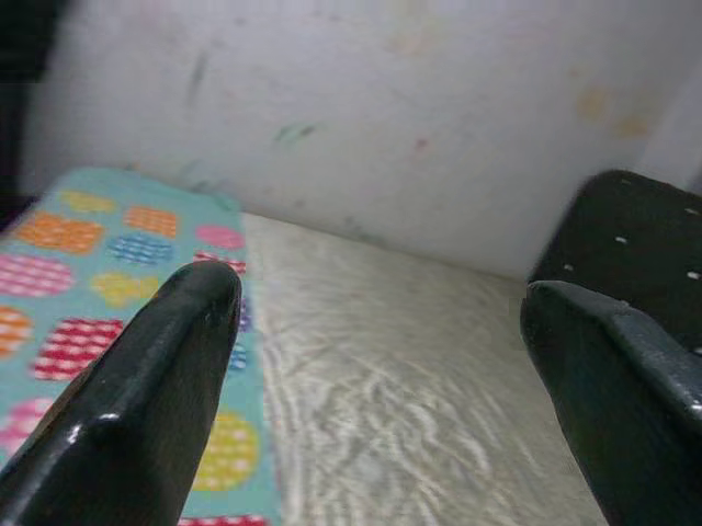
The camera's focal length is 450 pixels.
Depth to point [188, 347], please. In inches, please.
Around 2.7 in
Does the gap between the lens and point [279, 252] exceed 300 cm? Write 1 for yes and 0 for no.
0
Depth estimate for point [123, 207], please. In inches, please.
Around 41.8 in
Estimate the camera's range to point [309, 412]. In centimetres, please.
Around 70.4 cm
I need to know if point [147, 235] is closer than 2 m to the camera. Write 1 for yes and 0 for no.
1
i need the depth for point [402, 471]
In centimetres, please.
Around 66.6 cm
